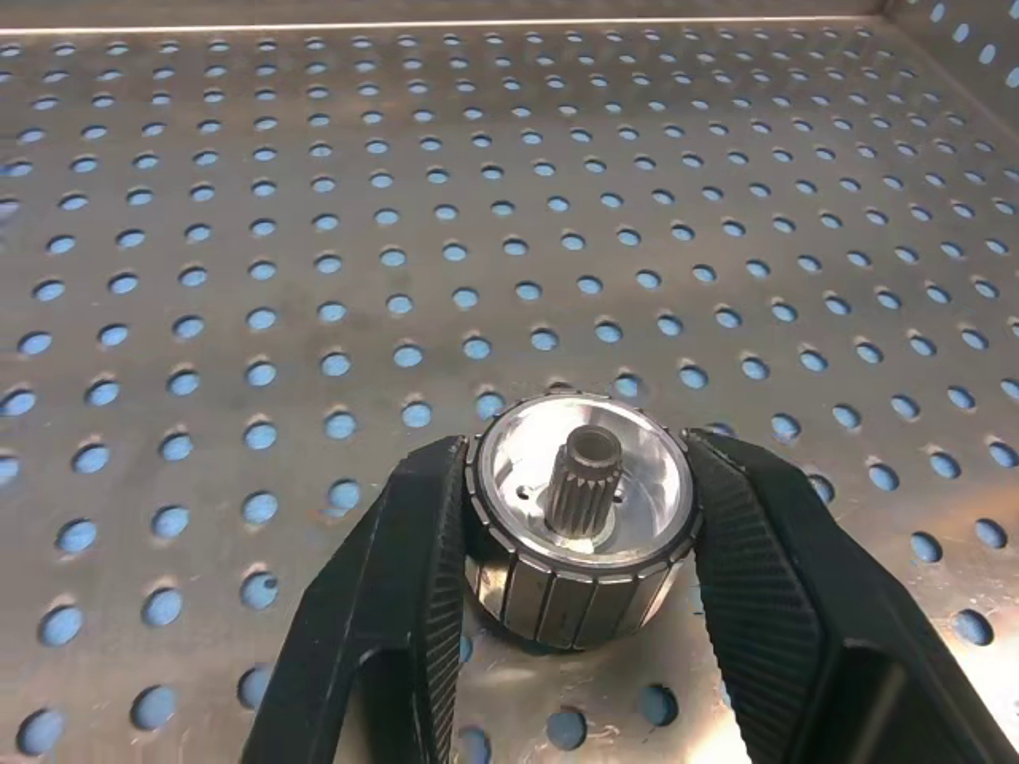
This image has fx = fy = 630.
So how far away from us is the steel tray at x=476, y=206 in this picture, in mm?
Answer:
I'd say 185 mm.
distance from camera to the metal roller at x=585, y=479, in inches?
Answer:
3.4 in.
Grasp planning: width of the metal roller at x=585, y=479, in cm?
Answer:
My estimate is 3.3 cm.
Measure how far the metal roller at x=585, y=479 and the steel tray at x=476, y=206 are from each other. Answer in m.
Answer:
Straight line: 0.120 m.
